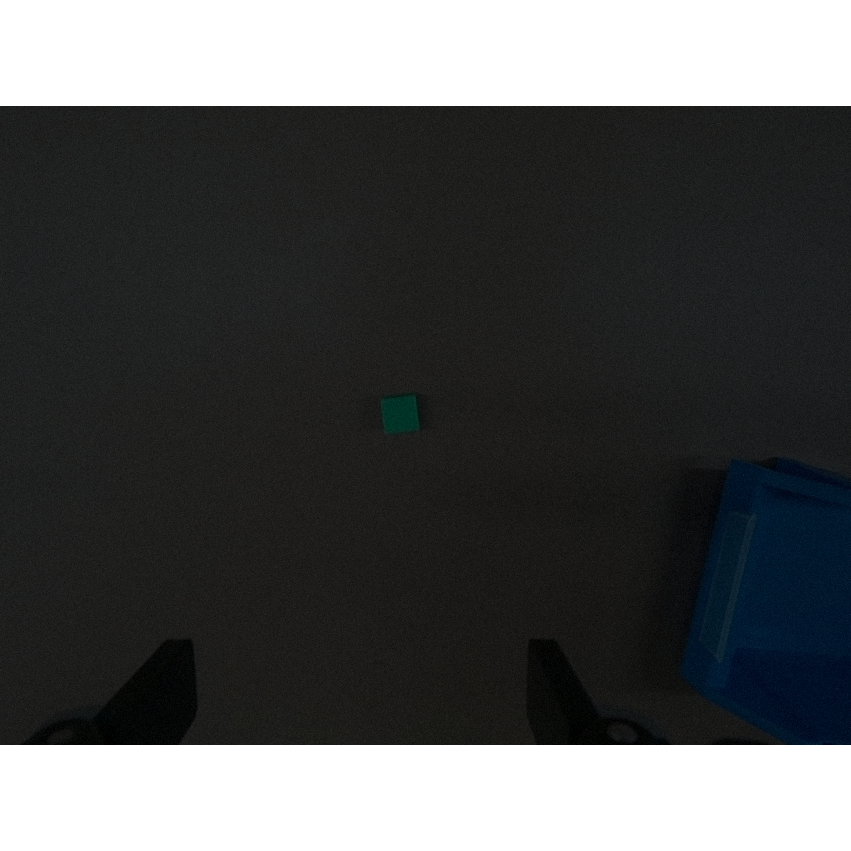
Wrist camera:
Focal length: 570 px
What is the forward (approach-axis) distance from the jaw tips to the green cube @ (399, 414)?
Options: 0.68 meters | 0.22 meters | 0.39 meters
0.39 meters

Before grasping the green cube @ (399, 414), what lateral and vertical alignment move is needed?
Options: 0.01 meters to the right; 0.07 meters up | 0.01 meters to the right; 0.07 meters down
0.01 meters to the right; 0.07 meters up

